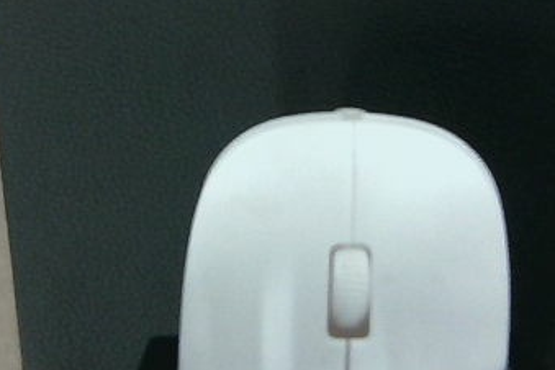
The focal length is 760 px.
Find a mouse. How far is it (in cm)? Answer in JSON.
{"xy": [342, 359], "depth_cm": 13.1}
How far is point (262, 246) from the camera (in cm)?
13.1
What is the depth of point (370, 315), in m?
0.130
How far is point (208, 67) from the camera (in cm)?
17.7
